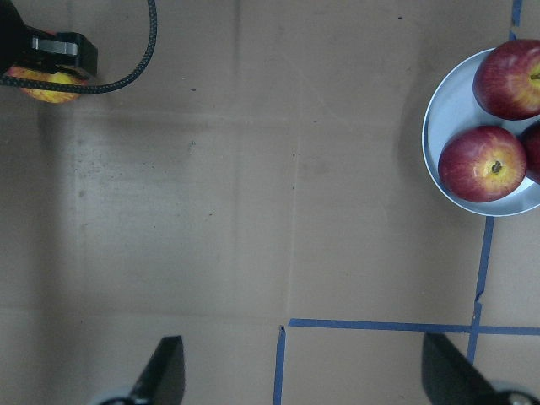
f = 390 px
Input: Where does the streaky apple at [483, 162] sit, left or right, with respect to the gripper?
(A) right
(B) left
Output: (A)
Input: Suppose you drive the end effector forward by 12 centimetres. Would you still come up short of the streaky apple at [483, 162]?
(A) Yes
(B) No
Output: (A)
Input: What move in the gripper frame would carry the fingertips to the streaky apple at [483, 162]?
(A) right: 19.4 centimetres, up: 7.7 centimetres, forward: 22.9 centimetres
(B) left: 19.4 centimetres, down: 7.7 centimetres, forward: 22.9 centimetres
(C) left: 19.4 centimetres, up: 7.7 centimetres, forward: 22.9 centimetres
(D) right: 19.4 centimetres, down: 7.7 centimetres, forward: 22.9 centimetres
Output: (A)
